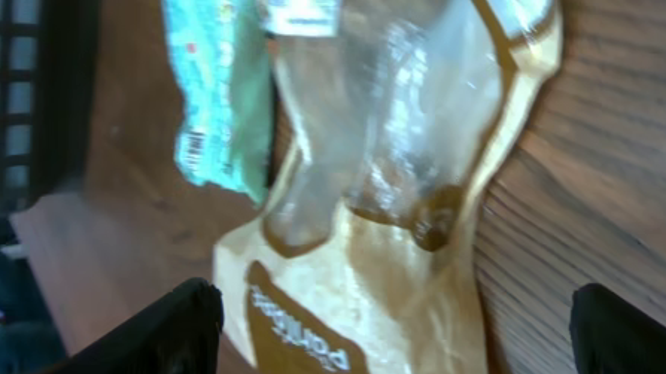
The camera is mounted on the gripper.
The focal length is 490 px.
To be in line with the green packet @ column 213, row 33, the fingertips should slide 9 centimeters to the left.
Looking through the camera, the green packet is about 23 centimeters away.
